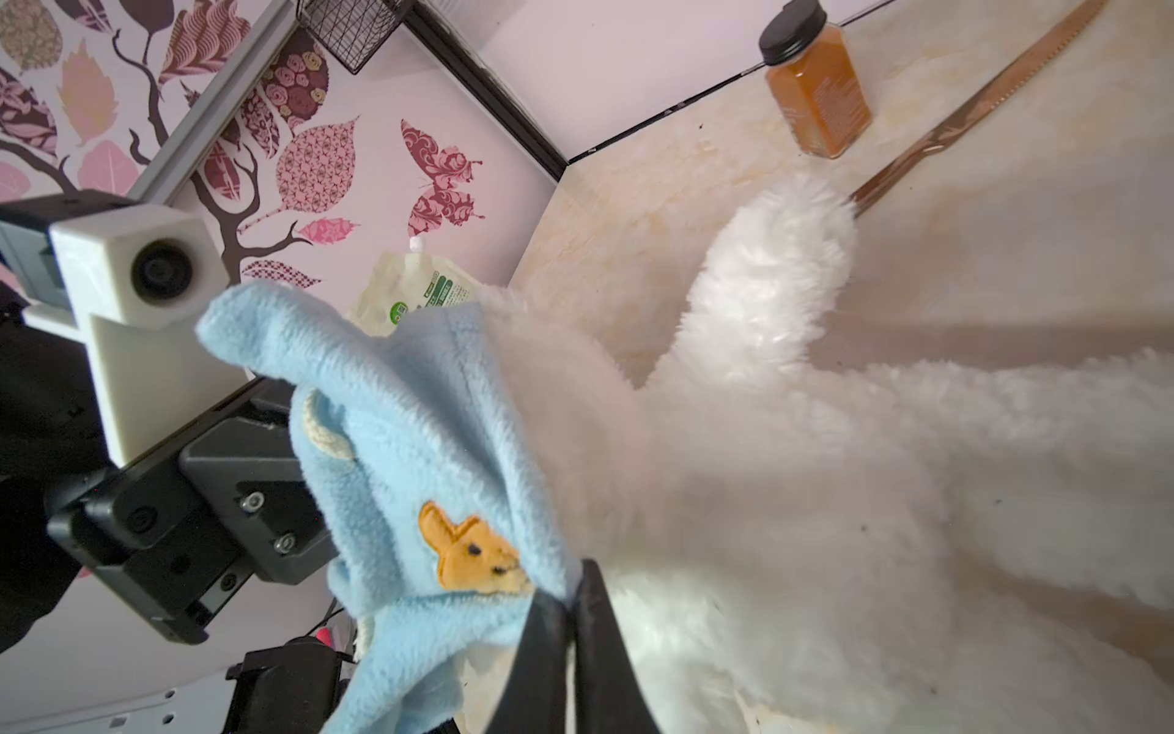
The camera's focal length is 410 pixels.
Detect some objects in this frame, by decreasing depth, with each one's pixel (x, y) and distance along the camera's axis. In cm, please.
white green pouch: [398, 284]; 54.3 cm
orange spice jar: [811, 75]; 30.1 cm

